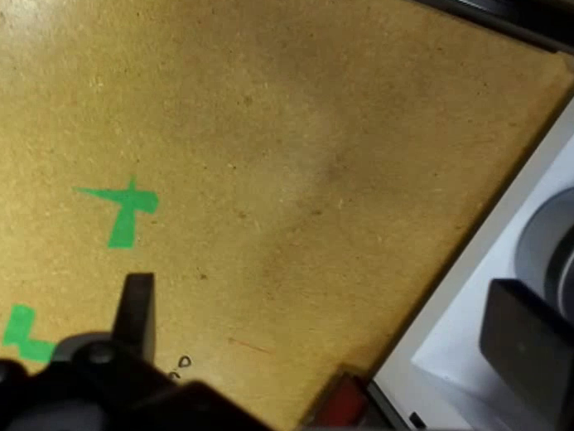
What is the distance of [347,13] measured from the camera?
55.0cm

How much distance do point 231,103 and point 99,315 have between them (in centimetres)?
23.9

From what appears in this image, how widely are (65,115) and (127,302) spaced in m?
0.415

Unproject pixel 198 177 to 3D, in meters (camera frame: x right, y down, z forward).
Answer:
(-0.082, -0.035, 0.558)

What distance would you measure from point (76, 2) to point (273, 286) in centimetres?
32.0

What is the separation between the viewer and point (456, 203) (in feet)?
2.096

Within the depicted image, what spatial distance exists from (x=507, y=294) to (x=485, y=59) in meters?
0.492

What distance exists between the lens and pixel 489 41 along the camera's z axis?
0.596 metres

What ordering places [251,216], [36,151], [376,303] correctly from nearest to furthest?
1. [36,151]
2. [251,216]
3. [376,303]

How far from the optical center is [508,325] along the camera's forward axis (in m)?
0.156

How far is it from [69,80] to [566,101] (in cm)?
47.5

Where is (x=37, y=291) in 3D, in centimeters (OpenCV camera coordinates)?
(-23.4, 7.1, 54.7)

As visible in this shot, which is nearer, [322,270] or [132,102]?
[132,102]

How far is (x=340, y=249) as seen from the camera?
0.620 meters

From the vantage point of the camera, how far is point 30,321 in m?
0.554

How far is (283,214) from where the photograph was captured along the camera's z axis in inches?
23.33

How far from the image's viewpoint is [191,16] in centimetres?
51.0

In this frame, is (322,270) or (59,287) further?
(322,270)

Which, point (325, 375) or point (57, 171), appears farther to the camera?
point (325, 375)

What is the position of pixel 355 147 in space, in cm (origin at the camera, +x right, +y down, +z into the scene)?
(6.4, -6.4, 59.2)

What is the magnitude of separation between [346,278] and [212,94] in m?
0.234

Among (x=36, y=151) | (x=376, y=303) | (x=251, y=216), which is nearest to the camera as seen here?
(x=36, y=151)

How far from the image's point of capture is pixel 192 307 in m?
0.598
